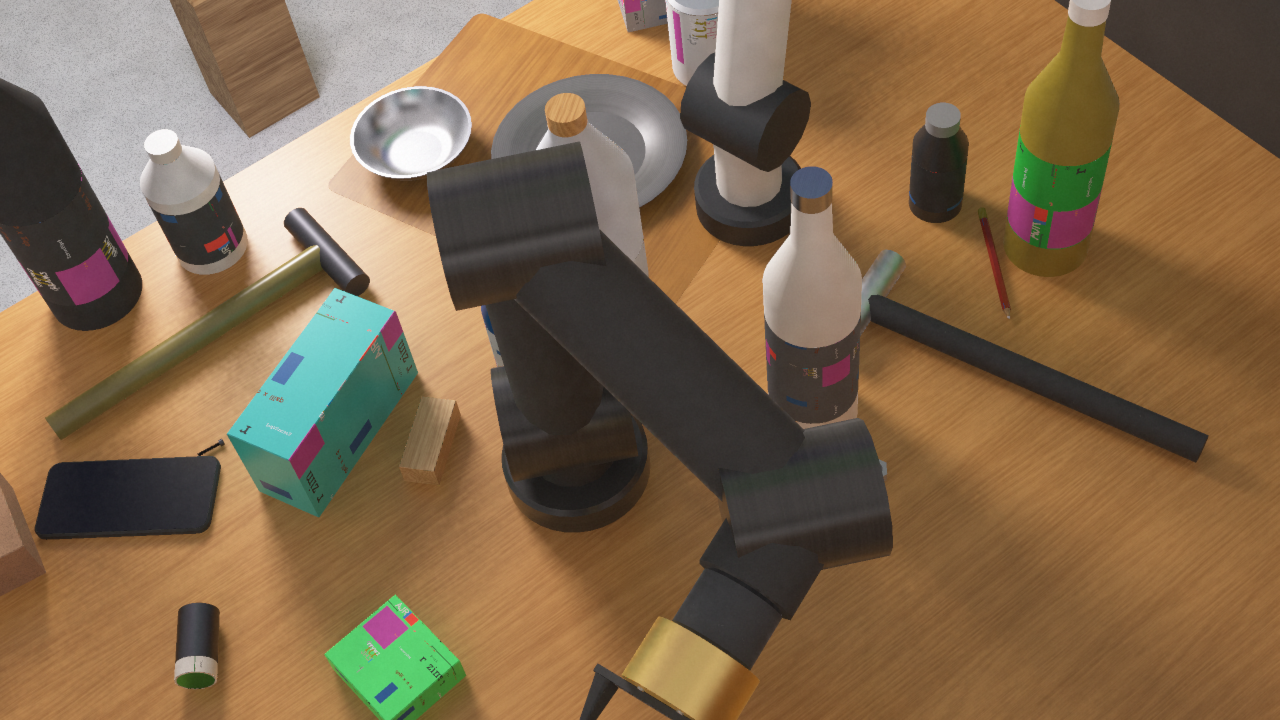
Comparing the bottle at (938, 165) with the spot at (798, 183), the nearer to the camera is the spot at (798, 183).
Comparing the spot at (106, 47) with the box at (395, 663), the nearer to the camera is the box at (395, 663).
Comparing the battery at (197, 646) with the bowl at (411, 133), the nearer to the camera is the battery.
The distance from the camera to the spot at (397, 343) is 140 cm.
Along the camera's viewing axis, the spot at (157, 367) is 146 cm out.
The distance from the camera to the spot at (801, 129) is 143 cm.
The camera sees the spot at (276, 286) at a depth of 150 cm.
